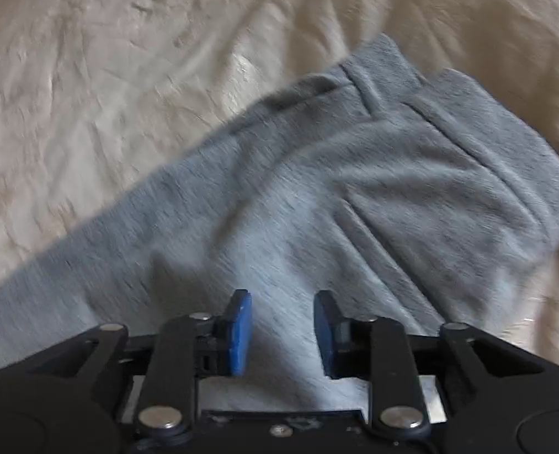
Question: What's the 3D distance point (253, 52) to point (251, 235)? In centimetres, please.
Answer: Approx. 17.3 cm

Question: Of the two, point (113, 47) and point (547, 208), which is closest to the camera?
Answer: Point (547, 208)

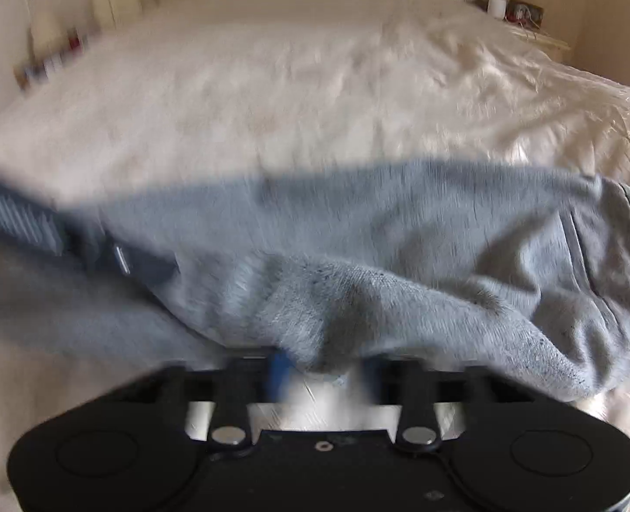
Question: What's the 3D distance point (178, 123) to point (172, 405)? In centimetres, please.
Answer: Approx. 36.0 cm

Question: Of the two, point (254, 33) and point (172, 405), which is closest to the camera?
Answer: Point (172, 405)

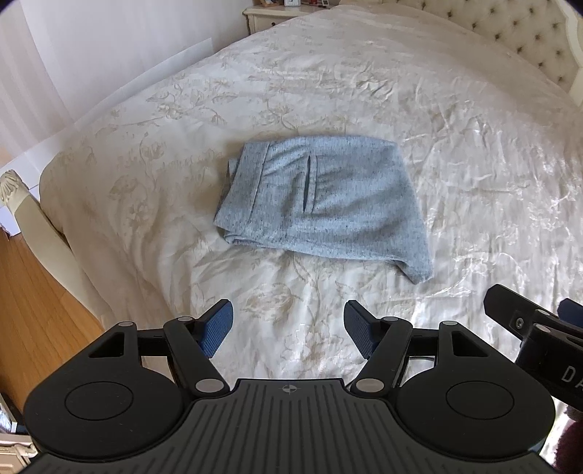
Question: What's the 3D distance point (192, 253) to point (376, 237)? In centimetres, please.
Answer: Approx. 23.6 cm

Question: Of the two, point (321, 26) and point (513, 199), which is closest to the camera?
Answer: Point (513, 199)

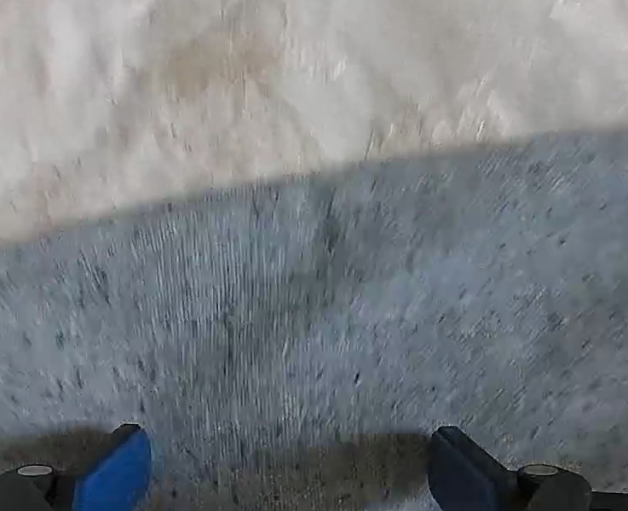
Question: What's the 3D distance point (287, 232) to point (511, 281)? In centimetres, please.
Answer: Approx. 5.7 cm

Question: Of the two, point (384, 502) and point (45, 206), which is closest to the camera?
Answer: Point (384, 502)

